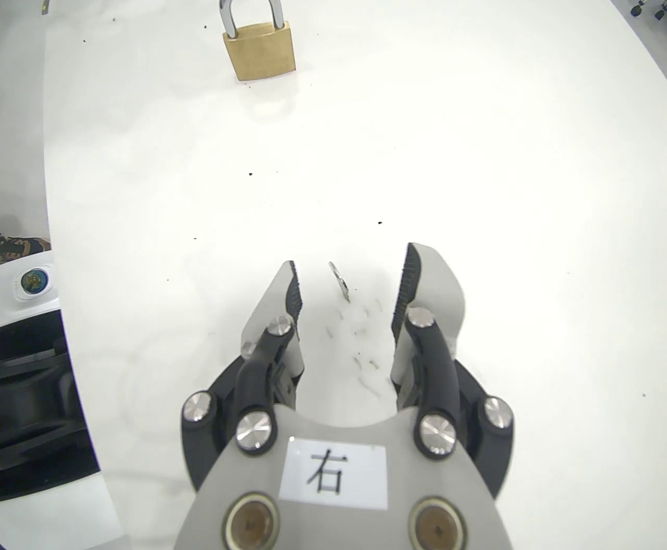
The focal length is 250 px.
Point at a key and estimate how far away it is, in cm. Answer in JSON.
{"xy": [340, 282], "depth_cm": 15.8}
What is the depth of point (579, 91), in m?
0.204
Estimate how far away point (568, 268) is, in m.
0.171
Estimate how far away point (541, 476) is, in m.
0.142
